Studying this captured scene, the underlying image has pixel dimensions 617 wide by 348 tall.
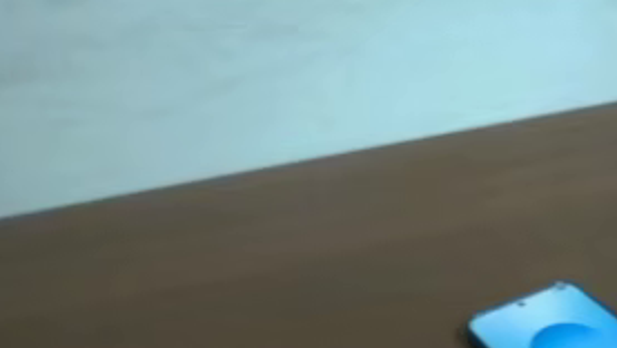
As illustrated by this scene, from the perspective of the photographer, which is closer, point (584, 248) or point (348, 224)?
point (584, 248)

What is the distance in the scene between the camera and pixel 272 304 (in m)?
0.457

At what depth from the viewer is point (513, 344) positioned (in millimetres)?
389

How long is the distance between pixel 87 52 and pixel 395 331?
0.317m

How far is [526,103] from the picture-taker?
65.2 cm

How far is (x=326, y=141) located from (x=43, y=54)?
0.787 ft

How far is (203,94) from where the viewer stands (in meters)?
0.588

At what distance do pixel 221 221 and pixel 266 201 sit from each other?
4.1 centimetres

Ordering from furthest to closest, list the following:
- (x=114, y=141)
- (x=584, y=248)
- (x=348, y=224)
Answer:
1. (x=114, y=141)
2. (x=348, y=224)
3. (x=584, y=248)

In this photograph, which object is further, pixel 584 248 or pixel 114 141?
pixel 114 141

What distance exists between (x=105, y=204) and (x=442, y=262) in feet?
0.933

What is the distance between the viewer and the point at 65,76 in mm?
559

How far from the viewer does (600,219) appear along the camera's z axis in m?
0.500

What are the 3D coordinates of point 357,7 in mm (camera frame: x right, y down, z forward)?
(39, -133, 583)

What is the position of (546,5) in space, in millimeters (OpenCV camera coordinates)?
(202, -143, 615)

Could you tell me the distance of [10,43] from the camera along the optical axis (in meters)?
0.540

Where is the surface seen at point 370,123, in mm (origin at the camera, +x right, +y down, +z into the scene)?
(54, -43, 630)

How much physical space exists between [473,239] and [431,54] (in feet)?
0.612

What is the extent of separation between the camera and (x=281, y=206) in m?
0.566

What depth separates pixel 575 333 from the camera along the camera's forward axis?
391mm

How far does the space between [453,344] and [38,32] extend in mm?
373

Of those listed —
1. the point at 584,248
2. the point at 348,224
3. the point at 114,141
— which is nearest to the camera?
the point at 584,248
